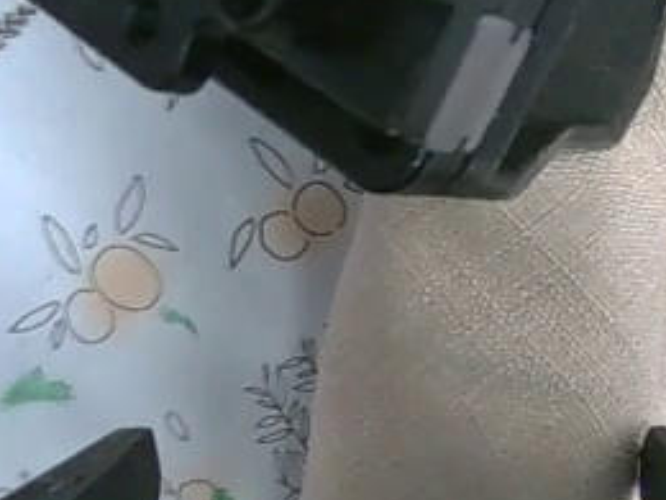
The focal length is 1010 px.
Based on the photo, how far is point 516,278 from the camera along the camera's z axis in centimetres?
14.6

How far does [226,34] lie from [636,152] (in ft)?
0.300

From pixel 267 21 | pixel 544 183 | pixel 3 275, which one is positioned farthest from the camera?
pixel 3 275

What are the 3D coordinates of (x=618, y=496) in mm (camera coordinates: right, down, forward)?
(44, 38, 150)

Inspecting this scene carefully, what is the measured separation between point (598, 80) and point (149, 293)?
9.2cm

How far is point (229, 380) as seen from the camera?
18.3 cm

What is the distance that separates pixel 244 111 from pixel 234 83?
0.321 feet

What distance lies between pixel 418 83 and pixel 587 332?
9.5 cm

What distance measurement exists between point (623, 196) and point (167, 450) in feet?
0.309

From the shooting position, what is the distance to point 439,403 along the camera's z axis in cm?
14.8

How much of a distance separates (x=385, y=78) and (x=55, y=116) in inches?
5.11

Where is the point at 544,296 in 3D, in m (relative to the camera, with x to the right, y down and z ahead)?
(0.031, 0.007, 0.146)

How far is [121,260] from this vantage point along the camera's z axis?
0.597ft

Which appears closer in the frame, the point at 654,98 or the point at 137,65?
the point at 137,65

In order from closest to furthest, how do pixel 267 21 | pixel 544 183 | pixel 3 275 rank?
pixel 267 21 < pixel 544 183 < pixel 3 275

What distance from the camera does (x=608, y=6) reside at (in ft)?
0.387

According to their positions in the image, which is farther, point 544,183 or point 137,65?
point 544,183

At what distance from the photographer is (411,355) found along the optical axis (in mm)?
150

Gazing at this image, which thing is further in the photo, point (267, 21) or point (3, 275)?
point (3, 275)

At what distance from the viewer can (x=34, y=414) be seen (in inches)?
7.37

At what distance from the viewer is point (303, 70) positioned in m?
0.064

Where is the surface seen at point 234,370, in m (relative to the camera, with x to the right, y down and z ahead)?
(-0.018, 0.022, 0.183)

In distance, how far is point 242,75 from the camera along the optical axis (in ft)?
0.259
